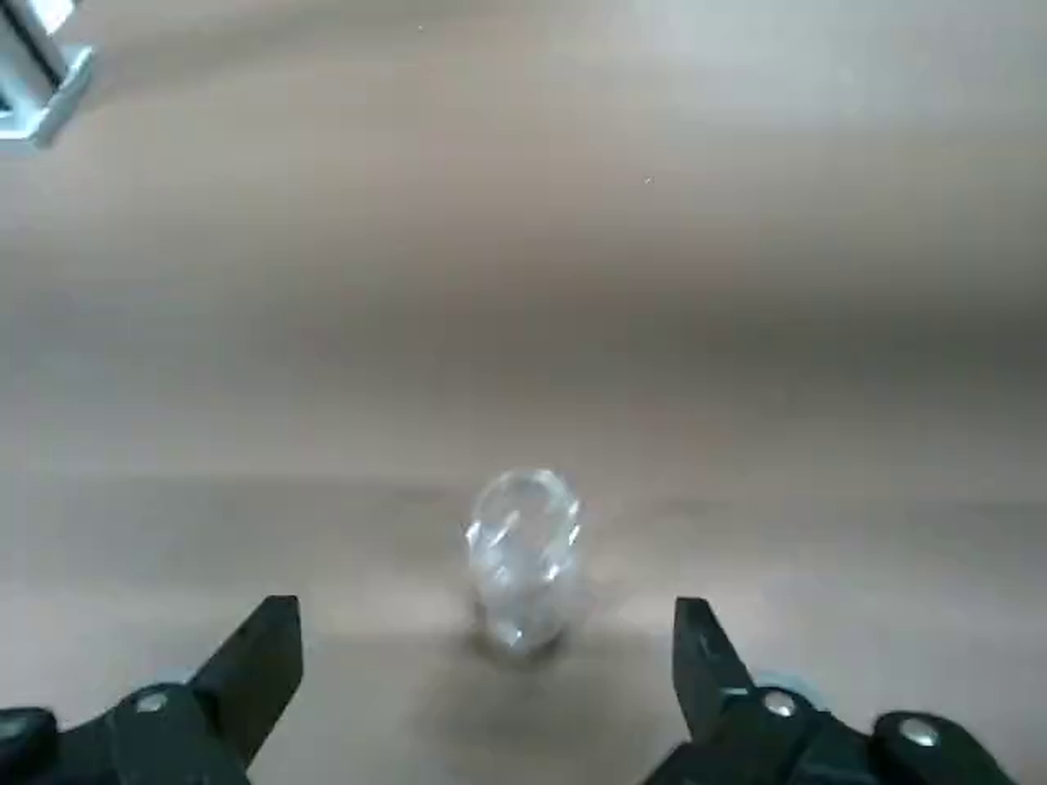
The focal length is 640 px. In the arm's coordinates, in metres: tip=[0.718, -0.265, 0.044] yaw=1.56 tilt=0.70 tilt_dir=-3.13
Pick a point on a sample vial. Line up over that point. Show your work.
Sample vial: at (524, 560)
Going straight down, the gripper lands at: (503, 644)
Gap right in the picture ≈ 0.006 m
Gap up in the picture ≈ 0.026 m
Picture right, in the arm's axes = (cos(yaw), sin(yaw)) = (cos(1.56), sin(1.56)) = (0.011, 1.000)
Picture up, in the arm's axes = (-sin(yaw), cos(yaw)) = (-1.000, 0.011)
Move = gap right * picture right + gap up * picture up = 0.006 * (0.011, 1.000) + 0.026 * (-1.000, 0.011) = (-0.026, 0.006) m
Target = tip + move = (0.718, -0.265) + (-0.026, 0.006) = (0.692, -0.259) m
Length of the move = sqrt((-0.026)^2 + 0.006^2) = 0.027 m
Lined up already (within 0.02 m)? 0.027 >= 0.02, so no
